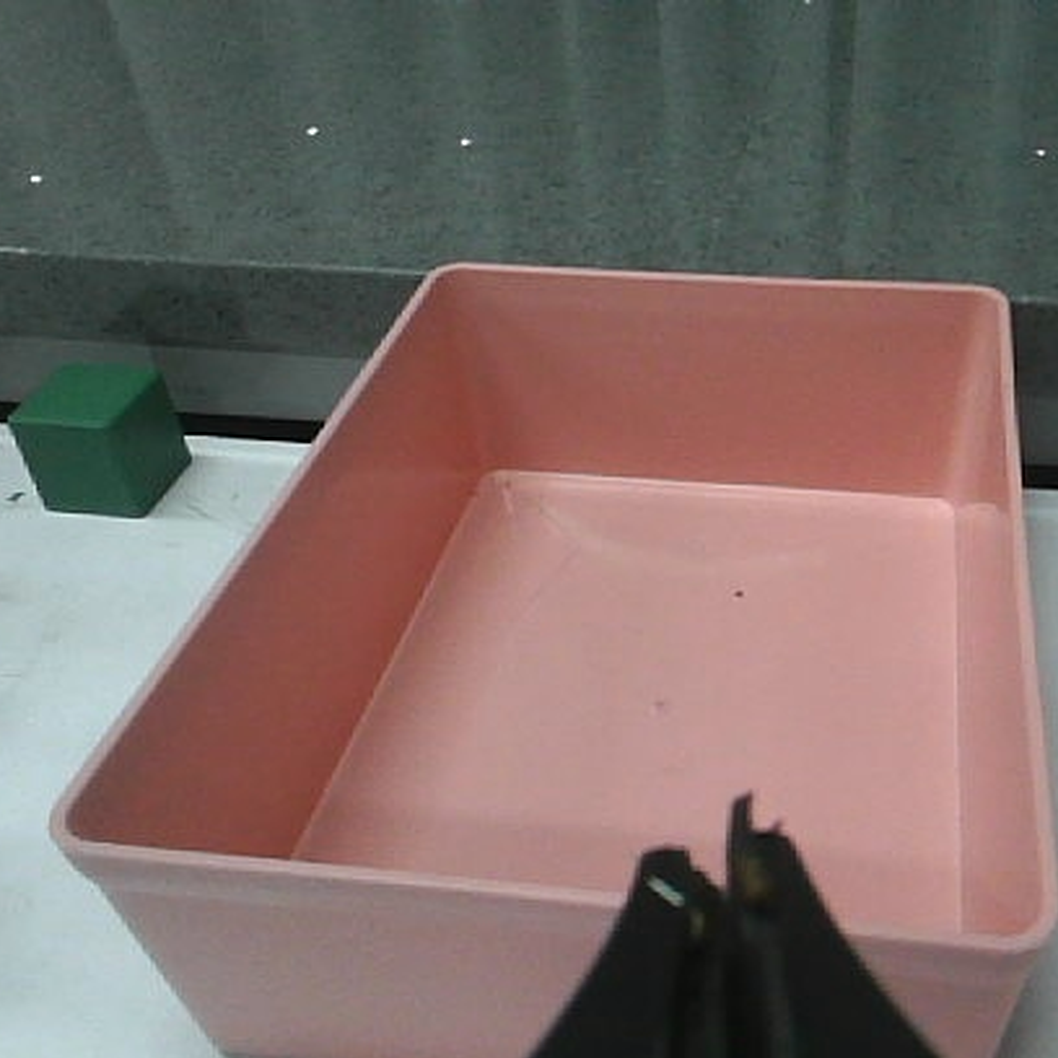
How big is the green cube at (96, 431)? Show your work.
Real size ~ 7.3 cm
Opposite edges: (72, 366), (128, 514)
Size in the image = sqrt((128 - 72)**2 + (514 - 366)**2) = 158 px
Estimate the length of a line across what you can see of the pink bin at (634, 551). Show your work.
Real size ~ 24.0 cm
Opposite edges: (154, 674), (1033, 674)
Size in the image = 1033 - 154 = 879 px
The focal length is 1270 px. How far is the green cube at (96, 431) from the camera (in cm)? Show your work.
Depth = focal length * real size / size in the image = 1270 * 7.3 / 158 = 58.7 cm
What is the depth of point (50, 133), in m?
0.685
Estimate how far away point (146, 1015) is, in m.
0.388
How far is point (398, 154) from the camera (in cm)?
65.8
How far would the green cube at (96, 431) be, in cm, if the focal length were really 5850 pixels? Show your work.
Depth = focal length * real size / size in the image = 5850 * 7.3 / 158 = 270.3 cm
